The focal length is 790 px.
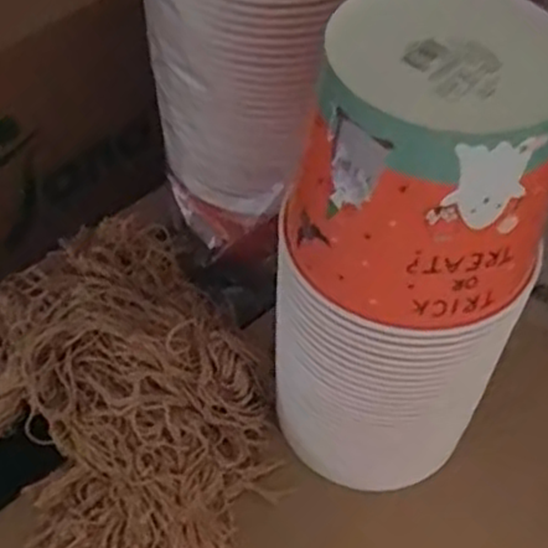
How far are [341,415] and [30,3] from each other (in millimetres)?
464

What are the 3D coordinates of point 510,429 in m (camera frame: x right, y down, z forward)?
(0.195, 0.129, 0.640)

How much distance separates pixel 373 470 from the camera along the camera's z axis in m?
0.613

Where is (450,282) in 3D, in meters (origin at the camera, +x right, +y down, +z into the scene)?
(0.095, 0.004, 0.421)

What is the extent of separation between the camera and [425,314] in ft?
1.436

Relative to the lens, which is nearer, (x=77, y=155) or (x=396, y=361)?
(x=396, y=361)

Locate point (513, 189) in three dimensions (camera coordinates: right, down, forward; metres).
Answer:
(0.116, -0.041, 0.380)

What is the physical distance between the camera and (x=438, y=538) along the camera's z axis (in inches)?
23.98

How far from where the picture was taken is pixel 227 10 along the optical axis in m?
0.466

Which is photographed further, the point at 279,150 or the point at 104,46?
the point at 104,46

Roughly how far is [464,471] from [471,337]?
14.5 centimetres

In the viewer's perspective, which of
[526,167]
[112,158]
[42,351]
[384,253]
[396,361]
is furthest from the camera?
[112,158]

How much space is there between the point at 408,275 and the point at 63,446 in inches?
13.66

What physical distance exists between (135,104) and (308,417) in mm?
439

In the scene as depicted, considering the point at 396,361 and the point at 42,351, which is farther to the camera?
the point at 42,351

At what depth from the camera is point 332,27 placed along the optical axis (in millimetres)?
400

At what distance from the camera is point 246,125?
55.8 cm

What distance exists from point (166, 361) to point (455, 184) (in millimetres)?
326

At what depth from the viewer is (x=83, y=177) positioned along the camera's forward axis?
889 millimetres

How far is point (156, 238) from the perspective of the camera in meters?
0.712

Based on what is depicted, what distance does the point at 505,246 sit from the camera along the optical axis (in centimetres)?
41.2

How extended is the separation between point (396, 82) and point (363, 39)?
0.030 meters

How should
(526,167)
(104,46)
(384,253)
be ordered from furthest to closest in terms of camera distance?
(104,46), (384,253), (526,167)
